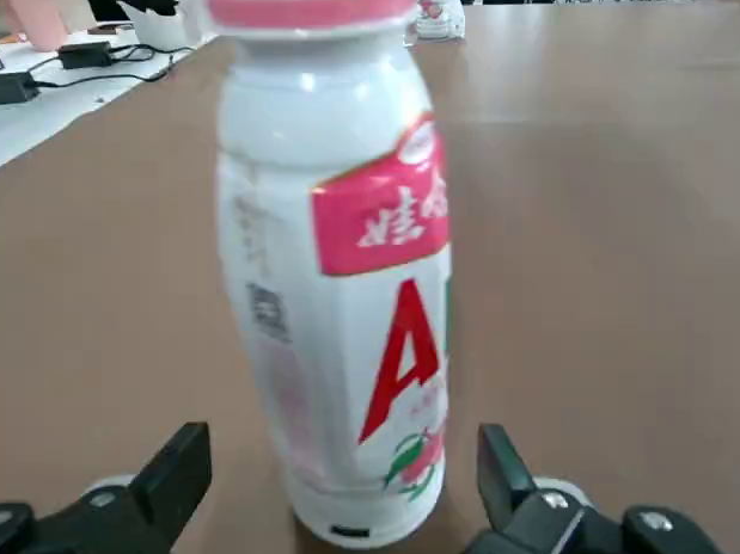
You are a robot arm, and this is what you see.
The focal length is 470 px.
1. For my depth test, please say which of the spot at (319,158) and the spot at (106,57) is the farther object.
the spot at (106,57)
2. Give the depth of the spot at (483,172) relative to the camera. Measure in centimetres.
about 42.3 centimeters
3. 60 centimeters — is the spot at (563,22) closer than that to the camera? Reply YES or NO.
NO
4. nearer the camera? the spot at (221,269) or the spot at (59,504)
the spot at (59,504)
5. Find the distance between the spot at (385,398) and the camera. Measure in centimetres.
about 11.8 centimeters
